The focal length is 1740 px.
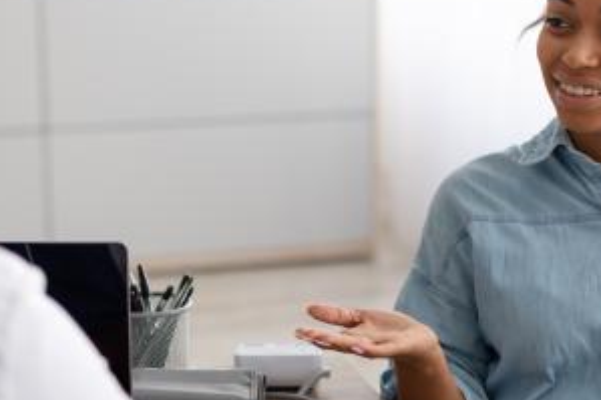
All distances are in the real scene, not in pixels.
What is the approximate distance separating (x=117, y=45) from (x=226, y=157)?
48 centimetres

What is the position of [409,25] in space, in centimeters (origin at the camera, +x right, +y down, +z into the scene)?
(35, -56, 556)

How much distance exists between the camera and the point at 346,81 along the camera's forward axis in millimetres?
5298

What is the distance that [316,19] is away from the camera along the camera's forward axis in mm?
5224

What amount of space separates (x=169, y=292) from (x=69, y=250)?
35 centimetres

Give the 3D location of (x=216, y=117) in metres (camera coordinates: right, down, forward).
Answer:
(-0.25, -0.25, 5.23)

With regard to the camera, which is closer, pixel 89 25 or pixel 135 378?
pixel 135 378

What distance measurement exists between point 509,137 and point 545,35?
2663mm

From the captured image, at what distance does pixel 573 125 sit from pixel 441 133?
3294mm

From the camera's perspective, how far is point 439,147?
5.27 metres

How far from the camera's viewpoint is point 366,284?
16.9 feet

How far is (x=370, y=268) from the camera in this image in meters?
5.36

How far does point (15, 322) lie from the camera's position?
3.46 ft

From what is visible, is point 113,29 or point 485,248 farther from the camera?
point 113,29

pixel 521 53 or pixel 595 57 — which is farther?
pixel 521 53

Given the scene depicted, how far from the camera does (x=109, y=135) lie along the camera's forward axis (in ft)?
16.9

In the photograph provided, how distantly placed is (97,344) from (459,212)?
1.57 feet

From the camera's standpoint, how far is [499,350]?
194 centimetres

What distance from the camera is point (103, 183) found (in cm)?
519

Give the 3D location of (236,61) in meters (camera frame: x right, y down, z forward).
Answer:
(-0.19, -0.41, 5.19)

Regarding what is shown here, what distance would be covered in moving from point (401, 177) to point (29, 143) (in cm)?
124
